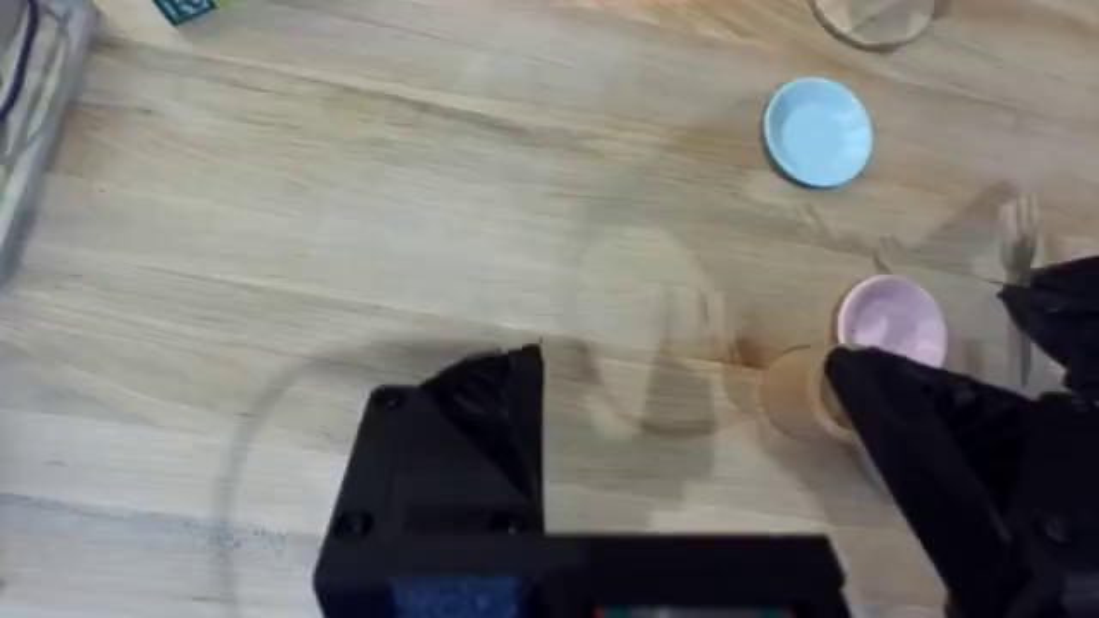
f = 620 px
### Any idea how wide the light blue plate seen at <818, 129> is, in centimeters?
7.8 cm, roughly.

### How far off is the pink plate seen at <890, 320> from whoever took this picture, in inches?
I'd estimate 16.9 in.

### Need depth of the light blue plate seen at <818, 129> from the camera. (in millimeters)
Roughly 442 mm from the viewpoint.

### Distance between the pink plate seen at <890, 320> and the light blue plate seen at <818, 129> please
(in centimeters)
14.2 cm or so.

